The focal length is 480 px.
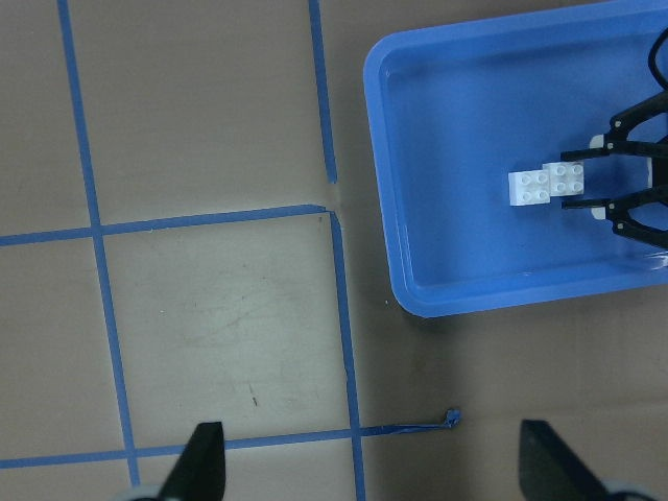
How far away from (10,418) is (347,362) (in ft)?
1.183

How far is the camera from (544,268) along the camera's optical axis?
0.492 meters

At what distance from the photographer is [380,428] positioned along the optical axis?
513 mm

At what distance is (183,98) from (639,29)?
1.455 ft

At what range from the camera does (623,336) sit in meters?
0.501

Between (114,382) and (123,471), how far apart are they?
0.325 feet

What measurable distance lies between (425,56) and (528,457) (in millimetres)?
401

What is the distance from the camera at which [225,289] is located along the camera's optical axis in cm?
49.4

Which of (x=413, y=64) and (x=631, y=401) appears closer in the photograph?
(x=413, y=64)

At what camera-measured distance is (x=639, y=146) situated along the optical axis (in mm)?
404

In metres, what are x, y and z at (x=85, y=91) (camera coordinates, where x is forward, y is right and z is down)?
(0.471, -0.245, -0.157)

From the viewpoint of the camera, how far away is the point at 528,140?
0.477 meters

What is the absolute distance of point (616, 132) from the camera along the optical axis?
42.2 cm

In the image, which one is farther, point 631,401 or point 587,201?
point 631,401

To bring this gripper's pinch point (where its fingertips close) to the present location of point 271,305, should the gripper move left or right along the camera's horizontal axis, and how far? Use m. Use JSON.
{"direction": "left", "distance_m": 0.079}

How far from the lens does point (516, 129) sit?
47.5 cm

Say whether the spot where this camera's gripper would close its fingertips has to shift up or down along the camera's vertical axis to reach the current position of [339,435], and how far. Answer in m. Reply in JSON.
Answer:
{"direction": "down", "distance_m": 0.137}

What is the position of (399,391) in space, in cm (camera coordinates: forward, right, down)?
(50.8, 6.6, 14.6)

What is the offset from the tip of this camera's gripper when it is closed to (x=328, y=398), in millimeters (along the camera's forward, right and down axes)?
(348, -21, 95)

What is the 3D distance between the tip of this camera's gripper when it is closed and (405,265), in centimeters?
33.0

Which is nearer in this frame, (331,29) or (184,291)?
(331,29)

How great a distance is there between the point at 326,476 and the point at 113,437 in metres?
0.230

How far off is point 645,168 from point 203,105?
44.2 centimetres

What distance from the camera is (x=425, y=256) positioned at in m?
0.490

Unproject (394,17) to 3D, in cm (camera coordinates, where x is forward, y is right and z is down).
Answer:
(46.3, 5.5, -22.5)
